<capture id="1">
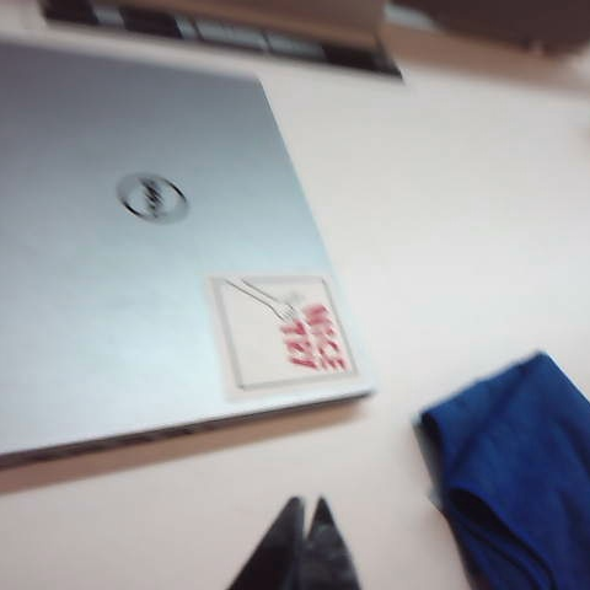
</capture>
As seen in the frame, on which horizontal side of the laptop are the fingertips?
right
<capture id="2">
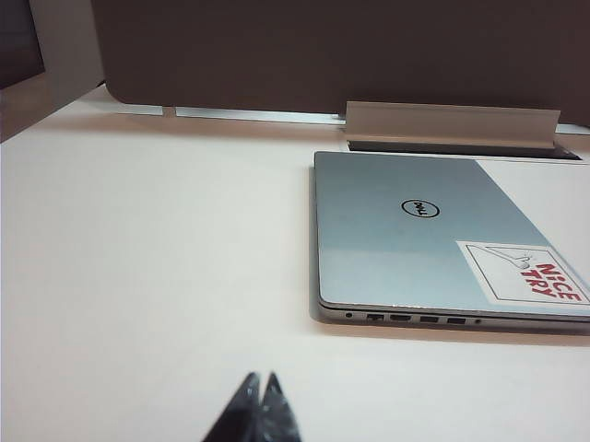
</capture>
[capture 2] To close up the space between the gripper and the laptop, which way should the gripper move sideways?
right
